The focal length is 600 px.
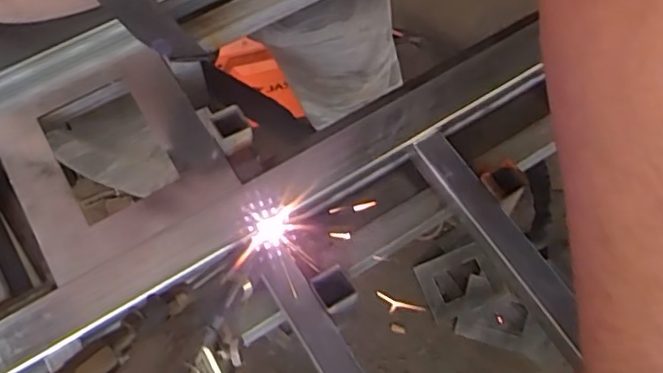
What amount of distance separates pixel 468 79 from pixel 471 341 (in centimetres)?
78.7

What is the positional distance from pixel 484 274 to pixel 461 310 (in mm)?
79

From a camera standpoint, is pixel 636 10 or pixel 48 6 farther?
pixel 48 6

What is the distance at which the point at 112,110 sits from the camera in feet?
1.887

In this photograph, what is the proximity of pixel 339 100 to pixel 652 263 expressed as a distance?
0.701 m

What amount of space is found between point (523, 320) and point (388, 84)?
1.555ft

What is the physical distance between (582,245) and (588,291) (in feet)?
0.058

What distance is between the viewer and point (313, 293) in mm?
328

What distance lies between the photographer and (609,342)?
220 mm

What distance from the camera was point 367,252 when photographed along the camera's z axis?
0.358 m

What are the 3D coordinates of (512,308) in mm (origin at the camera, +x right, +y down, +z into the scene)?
(319, 215, 1051)

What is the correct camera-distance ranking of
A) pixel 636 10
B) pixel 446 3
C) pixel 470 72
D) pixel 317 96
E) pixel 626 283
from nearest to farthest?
1. pixel 636 10
2. pixel 626 283
3. pixel 470 72
4. pixel 317 96
5. pixel 446 3

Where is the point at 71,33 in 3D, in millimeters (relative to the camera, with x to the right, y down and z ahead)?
(-174, -102, 400)

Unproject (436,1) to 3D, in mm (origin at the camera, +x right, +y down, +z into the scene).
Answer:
(248, -438, 1411)

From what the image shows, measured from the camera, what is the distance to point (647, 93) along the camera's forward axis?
0.587 ft

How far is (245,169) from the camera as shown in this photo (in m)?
0.372

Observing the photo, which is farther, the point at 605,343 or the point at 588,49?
the point at 605,343

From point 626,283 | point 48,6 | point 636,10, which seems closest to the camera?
point 636,10

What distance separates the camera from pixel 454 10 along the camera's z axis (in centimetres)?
137.2

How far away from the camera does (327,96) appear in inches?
33.94

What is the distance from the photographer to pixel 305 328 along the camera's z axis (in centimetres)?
32.3

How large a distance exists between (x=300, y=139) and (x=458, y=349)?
23.41 inches
